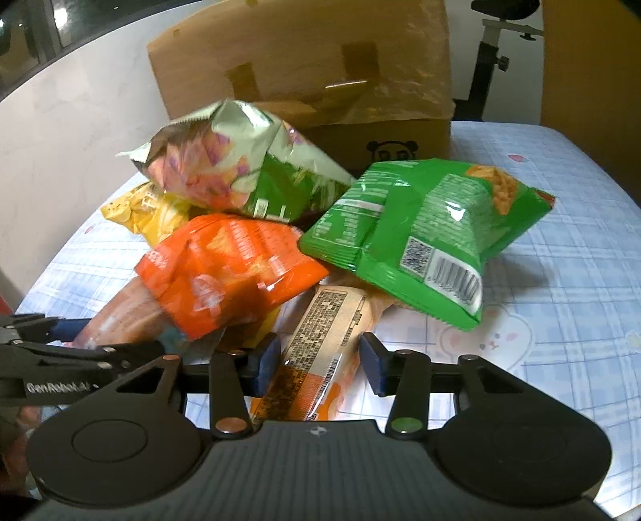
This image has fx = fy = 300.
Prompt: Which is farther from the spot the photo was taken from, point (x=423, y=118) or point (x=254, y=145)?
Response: Point (x=423, y=118)

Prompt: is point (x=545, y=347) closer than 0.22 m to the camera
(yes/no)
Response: Yes

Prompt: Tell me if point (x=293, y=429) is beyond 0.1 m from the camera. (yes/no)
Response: No

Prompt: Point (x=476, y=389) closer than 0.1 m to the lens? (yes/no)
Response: Yes

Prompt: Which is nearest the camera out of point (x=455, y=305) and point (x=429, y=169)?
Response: Point (x=455, y=305)

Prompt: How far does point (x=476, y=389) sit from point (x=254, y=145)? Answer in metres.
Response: 0.171 m

